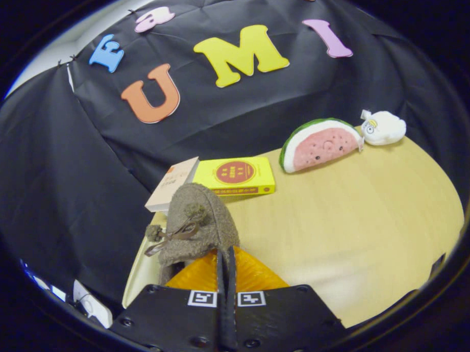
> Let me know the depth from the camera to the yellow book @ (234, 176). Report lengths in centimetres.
54.2 cm
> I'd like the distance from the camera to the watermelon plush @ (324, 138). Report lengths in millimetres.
444 mm
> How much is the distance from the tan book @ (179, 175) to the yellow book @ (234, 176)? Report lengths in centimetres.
24.4 cm
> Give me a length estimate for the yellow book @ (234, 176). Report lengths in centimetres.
26.8 cm
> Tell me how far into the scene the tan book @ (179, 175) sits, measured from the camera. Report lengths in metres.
0.645 m
